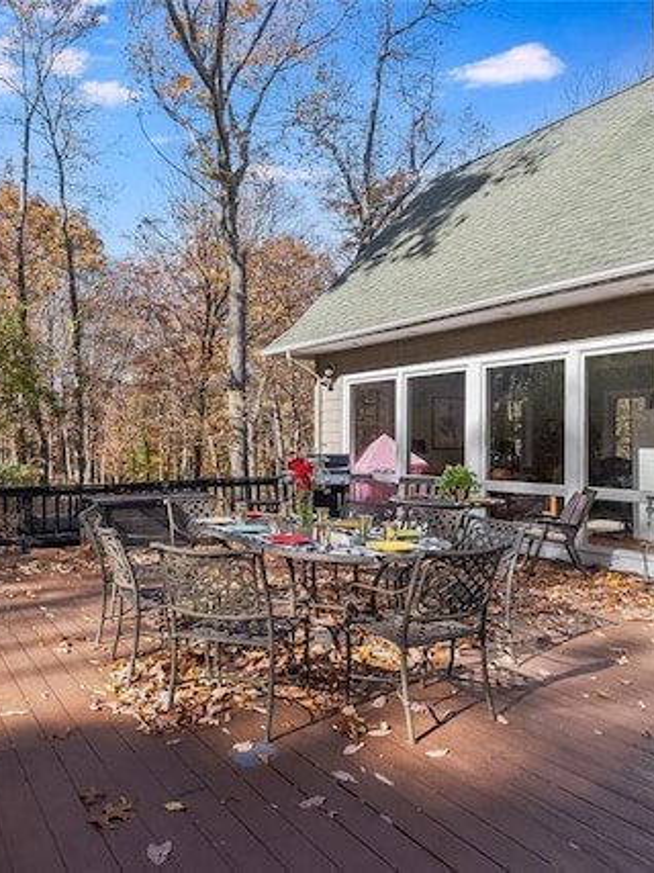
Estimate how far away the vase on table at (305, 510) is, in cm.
427.7
